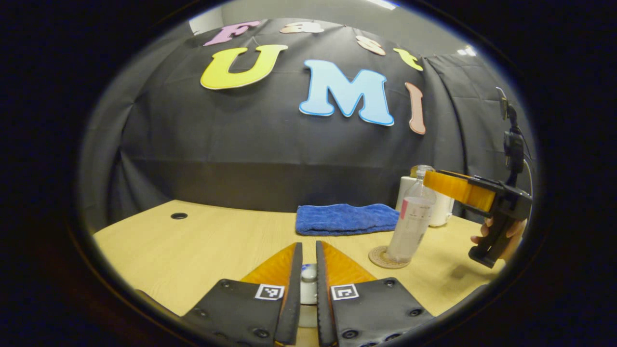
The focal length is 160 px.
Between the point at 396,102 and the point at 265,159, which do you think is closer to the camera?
the point at 265,159

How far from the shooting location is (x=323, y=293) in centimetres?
5.5

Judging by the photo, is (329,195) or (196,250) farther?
(329,195)

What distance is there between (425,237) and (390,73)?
2.812 feet

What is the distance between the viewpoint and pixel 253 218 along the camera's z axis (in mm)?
464

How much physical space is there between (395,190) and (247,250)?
1.971 ft

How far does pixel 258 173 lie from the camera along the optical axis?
502 mm

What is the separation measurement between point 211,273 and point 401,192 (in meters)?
0.673

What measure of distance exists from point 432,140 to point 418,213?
677 mm

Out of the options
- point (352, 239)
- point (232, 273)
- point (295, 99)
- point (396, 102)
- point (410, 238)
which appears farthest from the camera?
point (396, 102)

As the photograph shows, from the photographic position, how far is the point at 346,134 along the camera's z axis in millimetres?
524

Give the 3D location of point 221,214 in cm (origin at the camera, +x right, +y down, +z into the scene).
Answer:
(-29.0, 14.3, 45.0)

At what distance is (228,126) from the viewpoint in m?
0.467

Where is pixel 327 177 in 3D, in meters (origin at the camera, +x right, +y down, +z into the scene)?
(0.070, -0.002, 0.535)

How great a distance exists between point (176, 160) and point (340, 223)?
649 millimetres

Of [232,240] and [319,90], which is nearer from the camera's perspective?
[232,240]

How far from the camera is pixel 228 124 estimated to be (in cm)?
46.5

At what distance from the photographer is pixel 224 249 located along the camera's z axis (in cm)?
25.8

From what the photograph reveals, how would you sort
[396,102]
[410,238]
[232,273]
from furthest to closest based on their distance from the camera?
1. [396,102]
2. [410,238]
3. [232,273]

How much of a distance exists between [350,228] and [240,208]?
390 mm

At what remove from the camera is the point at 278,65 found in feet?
1.541

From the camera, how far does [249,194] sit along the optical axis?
0.513 metres

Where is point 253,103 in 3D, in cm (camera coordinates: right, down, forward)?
(-19.4, -30.4, 47.2)
